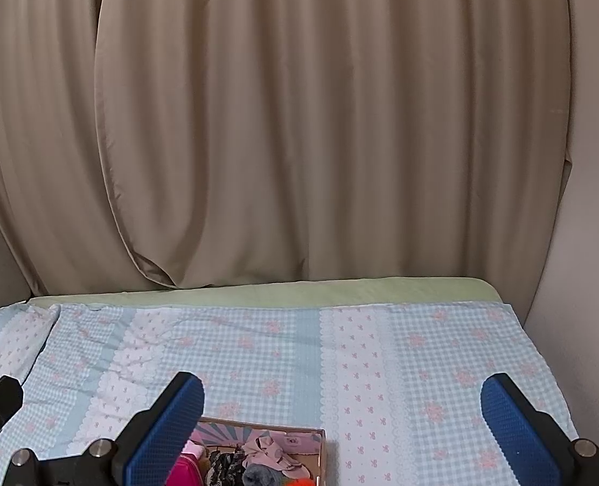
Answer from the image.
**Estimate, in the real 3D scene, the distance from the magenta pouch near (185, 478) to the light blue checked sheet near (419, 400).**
Roughly 48.3 cm in a straight line.

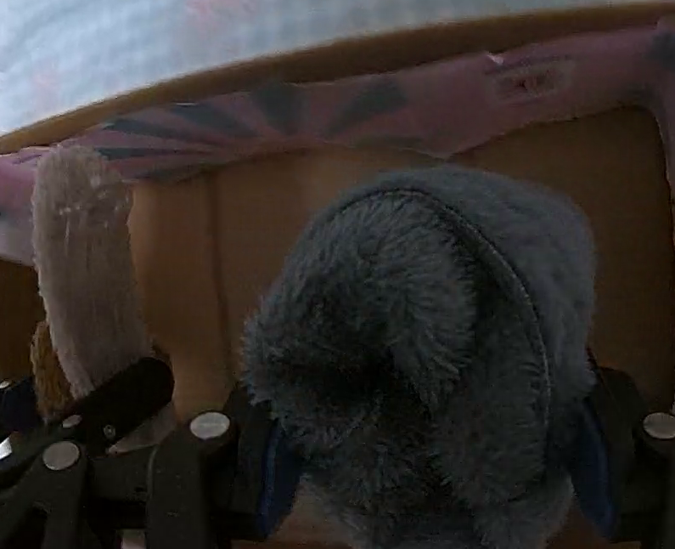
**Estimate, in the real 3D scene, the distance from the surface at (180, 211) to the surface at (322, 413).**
Roughly 20.1 cm in a straight line.

